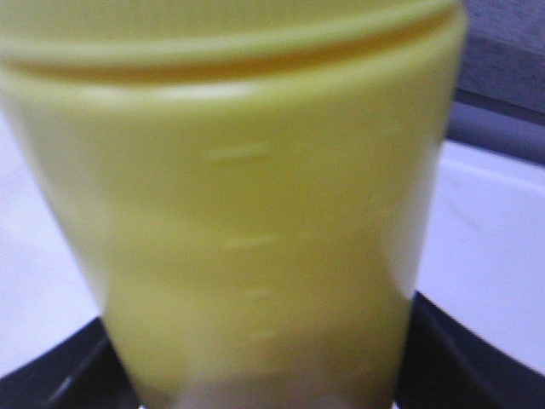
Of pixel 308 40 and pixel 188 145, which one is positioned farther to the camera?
pixel 308 40

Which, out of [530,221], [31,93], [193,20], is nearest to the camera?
[193,20]

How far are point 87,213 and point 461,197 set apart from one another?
11.03 inches

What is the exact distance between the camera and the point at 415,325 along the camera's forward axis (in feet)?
0.239

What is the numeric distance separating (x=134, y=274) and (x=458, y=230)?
0.272 metres

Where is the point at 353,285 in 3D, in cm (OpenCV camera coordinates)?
(2.0, 2.2, 10.1)

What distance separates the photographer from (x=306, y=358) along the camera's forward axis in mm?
69

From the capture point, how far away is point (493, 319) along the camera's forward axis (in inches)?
10.34

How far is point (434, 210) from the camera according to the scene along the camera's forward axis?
0.967ft

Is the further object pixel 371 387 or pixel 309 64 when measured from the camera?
pixel 309 64

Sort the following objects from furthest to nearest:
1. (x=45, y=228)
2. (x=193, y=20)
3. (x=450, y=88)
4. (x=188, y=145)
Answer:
(x=45, y=228) > (x=450, y=88) > (x=193, y=20) > (x=188, y=145)

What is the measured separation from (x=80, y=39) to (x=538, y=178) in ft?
1.103

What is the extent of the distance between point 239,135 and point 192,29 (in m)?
0.036

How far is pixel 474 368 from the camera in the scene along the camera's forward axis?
0.063 metres

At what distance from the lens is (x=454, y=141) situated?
330mm

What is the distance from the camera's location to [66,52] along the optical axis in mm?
141

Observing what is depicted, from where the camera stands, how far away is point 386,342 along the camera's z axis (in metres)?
0.074

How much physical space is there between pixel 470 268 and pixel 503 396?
0.240 metres

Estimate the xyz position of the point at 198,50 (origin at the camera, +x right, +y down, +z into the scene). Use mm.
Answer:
(-14, -28, 83)

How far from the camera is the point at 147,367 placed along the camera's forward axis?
6.8 cm

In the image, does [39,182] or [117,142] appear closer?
[117,142]

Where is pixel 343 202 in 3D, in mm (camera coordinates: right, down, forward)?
(21, 2, 118)
